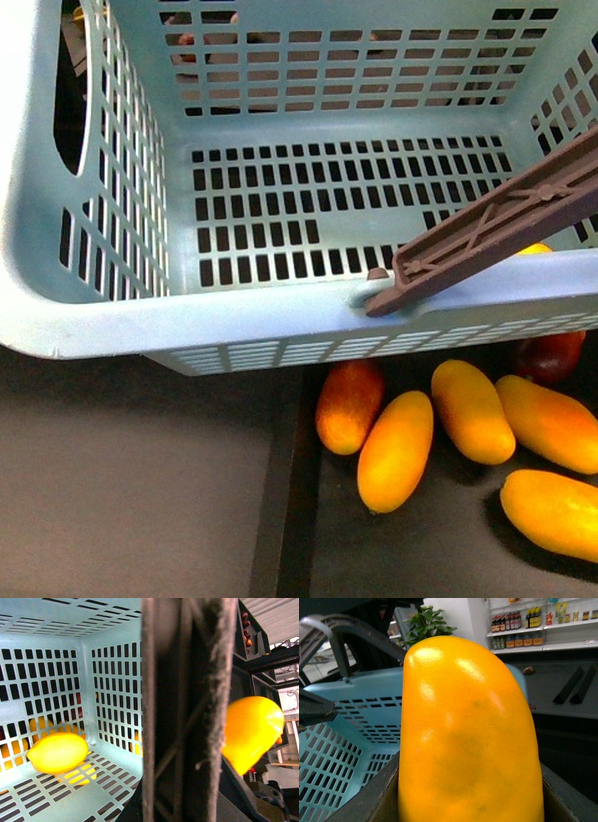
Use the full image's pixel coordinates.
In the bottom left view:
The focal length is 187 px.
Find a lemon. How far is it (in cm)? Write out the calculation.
Position in the image: (58, 753)
Edge pixels: (48, 735), (69, 770)
Span in the image = √((69 − 48)² + (770 − 735)²) = 41 px
Actual span ≈ 6.2 cm
Depth = focal length × actual span / span in the image = 187 × 6.2 / 41 = 28.3 cm
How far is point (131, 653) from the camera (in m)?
0.264
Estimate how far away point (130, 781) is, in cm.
28.5
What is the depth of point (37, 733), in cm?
29.7
